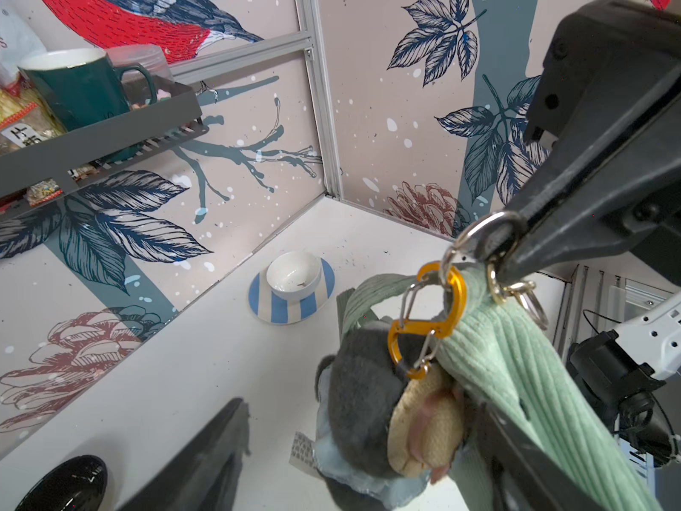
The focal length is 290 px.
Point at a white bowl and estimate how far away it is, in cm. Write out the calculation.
Location: (294, 272)
Edges: (266, 276), (321, 276)
Apparent span = 321 − 266 = 55 px
True span ≈ 11.9 cm
Distance from the camera = focal length × true span / apparent span = 290 × 11.9 / 55 = 62.7 cm
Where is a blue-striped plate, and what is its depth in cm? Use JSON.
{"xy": [280, 311], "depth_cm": 63.3}
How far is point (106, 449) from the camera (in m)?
0.471
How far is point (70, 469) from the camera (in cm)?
40.8
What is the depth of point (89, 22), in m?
0.438
